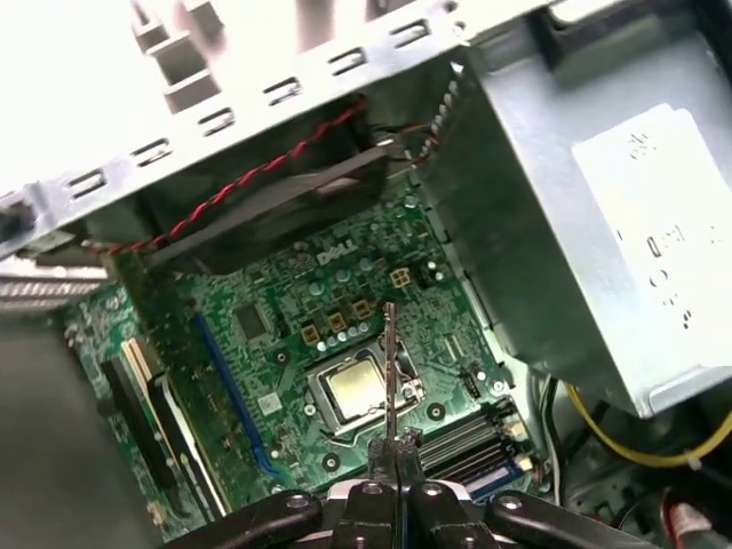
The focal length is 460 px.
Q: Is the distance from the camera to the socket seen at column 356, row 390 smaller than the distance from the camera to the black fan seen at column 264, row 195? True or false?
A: False
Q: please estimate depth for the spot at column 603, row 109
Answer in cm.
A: 15.4 centimetres
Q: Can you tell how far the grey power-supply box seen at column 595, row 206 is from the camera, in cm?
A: 15.4 centimetres
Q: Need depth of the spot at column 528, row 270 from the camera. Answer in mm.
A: 192 millimetres
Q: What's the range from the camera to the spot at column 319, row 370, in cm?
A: 29.1 centimetres
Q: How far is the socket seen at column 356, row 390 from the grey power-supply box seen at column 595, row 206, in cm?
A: 18.5 centimetres
